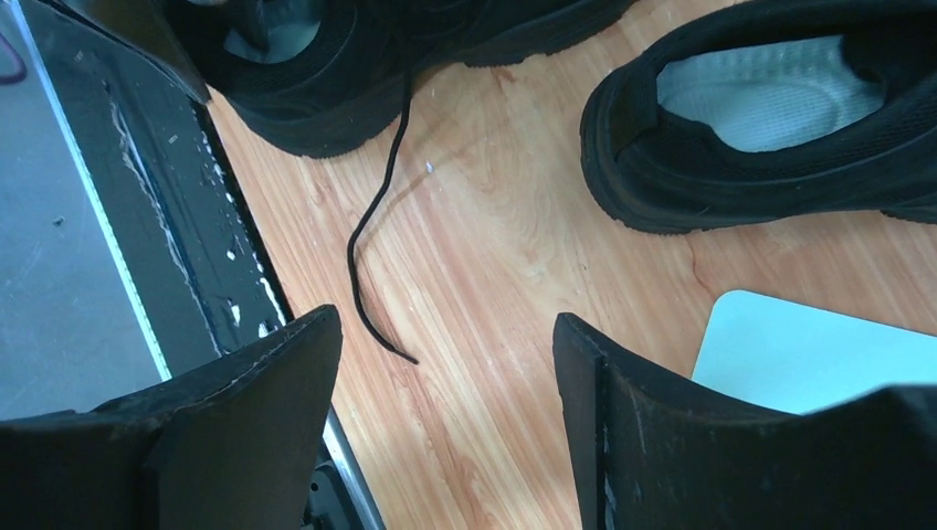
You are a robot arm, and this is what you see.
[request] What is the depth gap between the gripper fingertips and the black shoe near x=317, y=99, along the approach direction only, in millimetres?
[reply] 139 millimeters
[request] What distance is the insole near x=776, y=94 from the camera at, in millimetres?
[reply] 203 millimeters
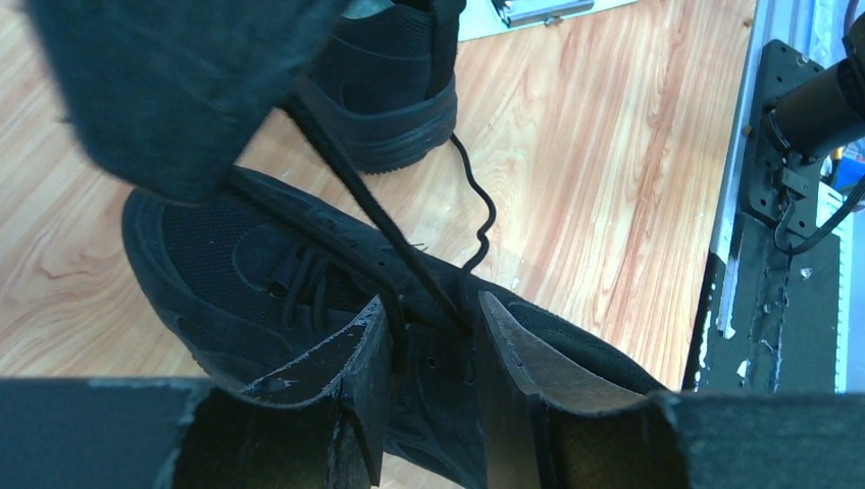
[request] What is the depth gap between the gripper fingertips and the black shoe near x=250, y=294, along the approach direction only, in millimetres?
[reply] 17 millimeters
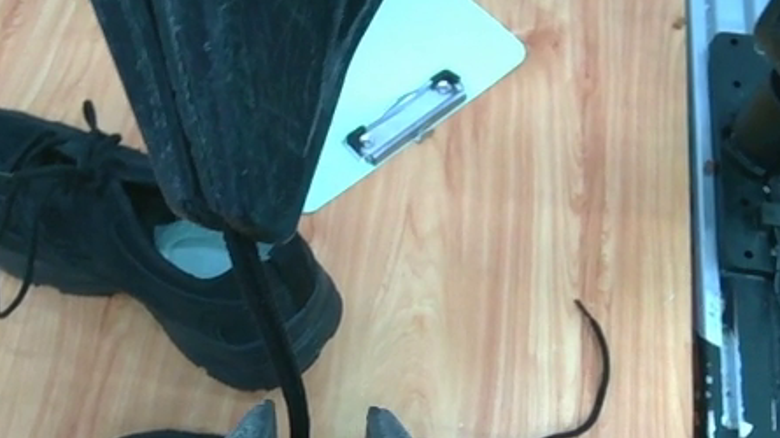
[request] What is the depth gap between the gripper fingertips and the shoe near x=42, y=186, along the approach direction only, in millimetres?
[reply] 240 millimeters
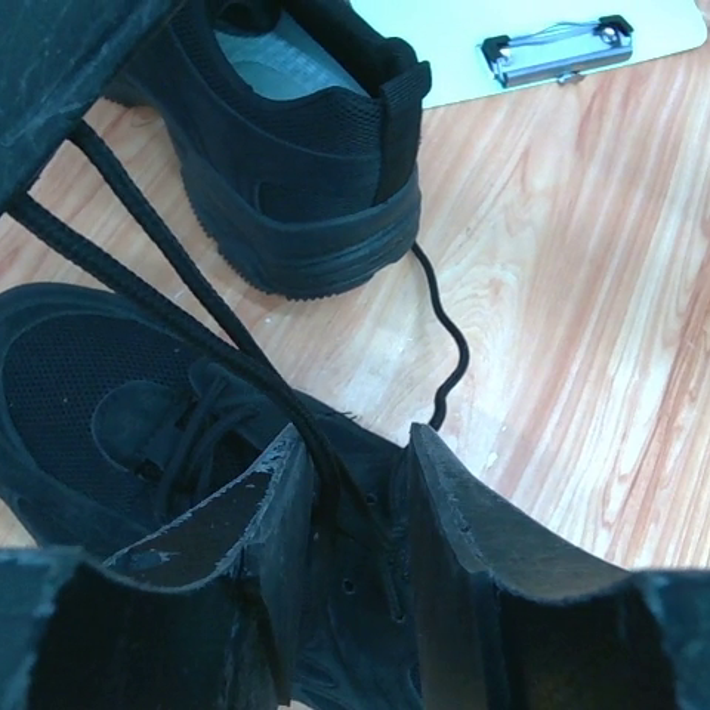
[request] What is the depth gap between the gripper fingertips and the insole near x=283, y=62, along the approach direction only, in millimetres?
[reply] 155 millimeters
